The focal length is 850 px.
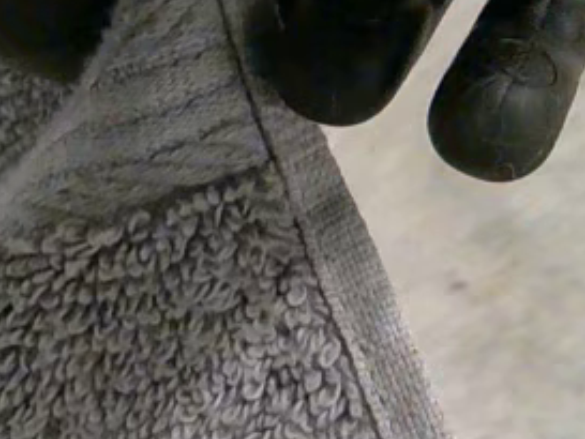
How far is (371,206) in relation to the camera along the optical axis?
0.726 m

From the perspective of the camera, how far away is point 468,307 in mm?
716

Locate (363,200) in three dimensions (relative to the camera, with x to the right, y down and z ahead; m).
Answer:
(0.059, -0.017, 0.727)

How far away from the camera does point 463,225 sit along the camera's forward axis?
701 millimetres

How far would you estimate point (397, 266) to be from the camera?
2.400ft

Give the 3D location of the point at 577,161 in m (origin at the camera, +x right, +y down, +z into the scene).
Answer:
(0.216, -0.045, 0.658)

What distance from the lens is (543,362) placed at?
70.6 centimetres

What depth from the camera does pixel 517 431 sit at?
0.728 m

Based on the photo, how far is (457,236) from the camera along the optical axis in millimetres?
705

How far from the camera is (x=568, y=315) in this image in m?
0.690

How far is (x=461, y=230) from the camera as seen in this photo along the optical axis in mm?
702
